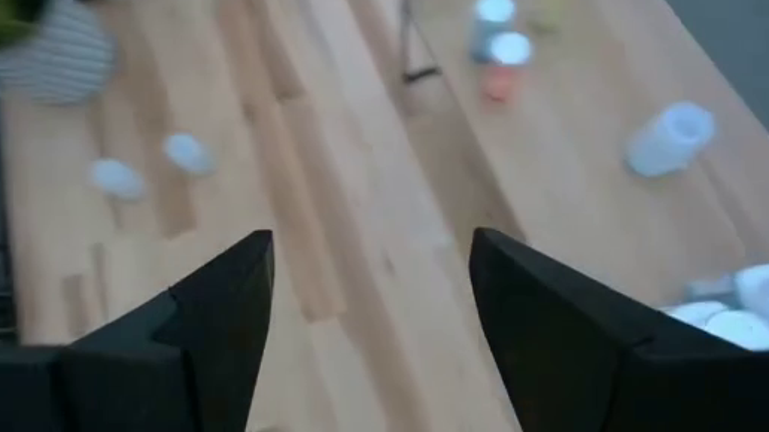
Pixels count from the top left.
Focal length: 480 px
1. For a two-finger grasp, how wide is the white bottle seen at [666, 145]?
roughly 3.6 centimetres
